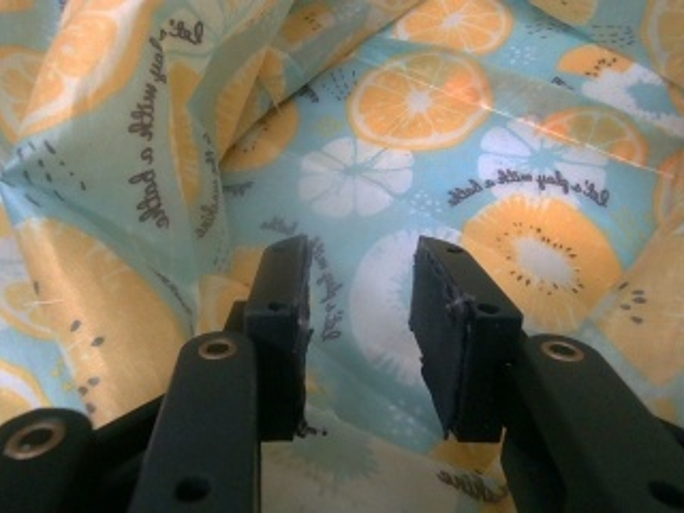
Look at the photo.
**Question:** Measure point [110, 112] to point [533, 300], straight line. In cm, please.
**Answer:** Approx. 11.9cm

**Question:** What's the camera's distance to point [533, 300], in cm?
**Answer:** Approx. 13.7cm

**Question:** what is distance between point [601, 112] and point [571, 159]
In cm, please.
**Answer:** Approx. 2.5cm

